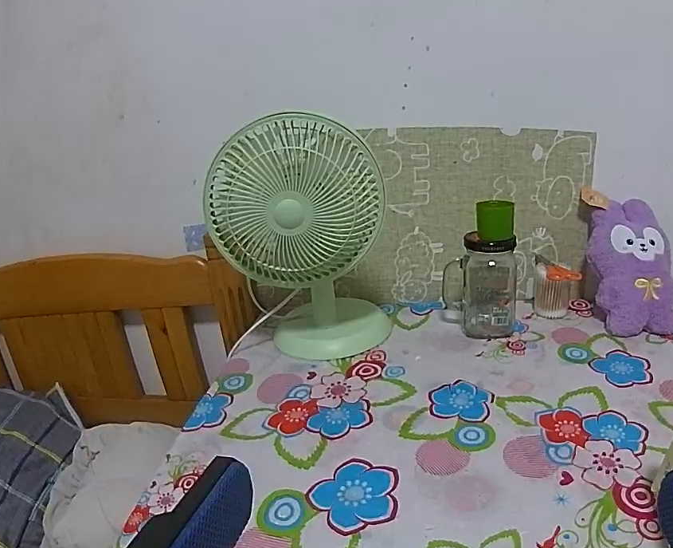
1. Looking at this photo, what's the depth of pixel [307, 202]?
54.1 cm
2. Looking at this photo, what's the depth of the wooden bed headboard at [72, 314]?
88.4 cm
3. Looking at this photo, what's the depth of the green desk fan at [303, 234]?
55.5 cm
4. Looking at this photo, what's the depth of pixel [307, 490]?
41.8 cm
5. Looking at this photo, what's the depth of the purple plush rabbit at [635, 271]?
60.1 cm
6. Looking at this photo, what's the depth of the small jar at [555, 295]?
67.5 cm
